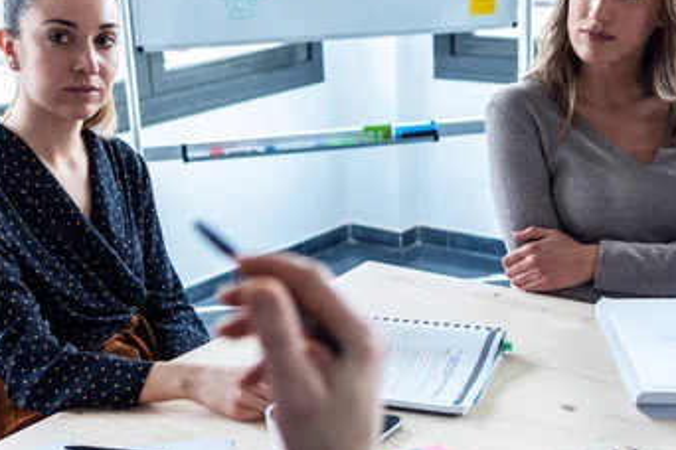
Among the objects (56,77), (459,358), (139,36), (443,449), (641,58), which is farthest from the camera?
(139,36)

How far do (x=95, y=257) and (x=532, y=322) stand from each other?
27.9 inches

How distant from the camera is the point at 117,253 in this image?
1.78 meters

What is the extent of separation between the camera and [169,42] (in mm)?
2822

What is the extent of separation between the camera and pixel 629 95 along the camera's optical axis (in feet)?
6.86

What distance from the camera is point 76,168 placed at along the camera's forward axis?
1822mm

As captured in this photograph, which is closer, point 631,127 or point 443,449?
point 443,449

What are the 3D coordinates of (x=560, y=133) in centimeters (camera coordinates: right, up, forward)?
(41, 17, 198)

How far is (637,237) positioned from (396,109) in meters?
2.20

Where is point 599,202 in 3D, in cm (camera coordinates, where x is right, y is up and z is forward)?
(47, 4, 195)

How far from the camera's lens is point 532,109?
2.00m

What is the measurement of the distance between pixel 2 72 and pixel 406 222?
1.74m

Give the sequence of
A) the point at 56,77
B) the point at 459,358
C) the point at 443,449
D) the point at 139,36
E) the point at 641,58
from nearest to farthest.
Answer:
the point at 443,449
the point at 459,358
the point at 56,77
the point at 641,58
the point at 139,36

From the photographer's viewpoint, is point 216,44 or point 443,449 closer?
point 443,449

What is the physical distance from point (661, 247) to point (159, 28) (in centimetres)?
151

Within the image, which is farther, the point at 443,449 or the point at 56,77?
the point at 56,77

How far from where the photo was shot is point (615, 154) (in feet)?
6.50

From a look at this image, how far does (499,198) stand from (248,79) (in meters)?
1.98

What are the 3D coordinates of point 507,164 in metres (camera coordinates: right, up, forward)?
(0.31, 0.11, 1.95)

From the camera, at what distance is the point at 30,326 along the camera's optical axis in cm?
150

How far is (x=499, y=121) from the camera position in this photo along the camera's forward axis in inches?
78.4

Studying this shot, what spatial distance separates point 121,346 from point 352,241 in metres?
2.63

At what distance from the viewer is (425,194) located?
4.20 m
